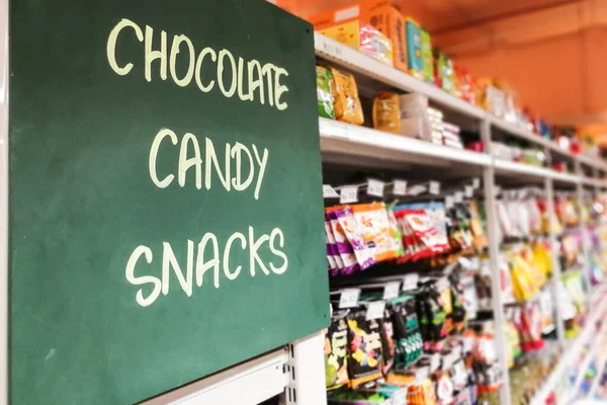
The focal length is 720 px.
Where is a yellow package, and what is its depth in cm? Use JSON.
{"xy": [346, 98], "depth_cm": 194.3}
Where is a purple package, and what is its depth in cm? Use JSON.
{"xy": [342, 245], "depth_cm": 192.2}
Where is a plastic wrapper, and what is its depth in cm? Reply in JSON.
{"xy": [336, 353], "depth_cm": 187.4}
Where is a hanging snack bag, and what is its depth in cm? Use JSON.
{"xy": [363, 348], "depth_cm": 196.8}
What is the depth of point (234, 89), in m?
1.511
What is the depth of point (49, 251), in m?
1.217
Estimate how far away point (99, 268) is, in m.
1.269
